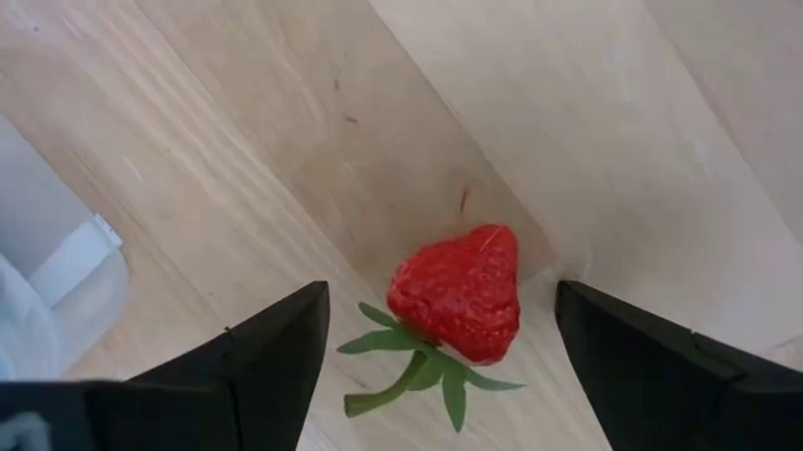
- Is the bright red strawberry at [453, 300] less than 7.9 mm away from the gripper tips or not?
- Nope
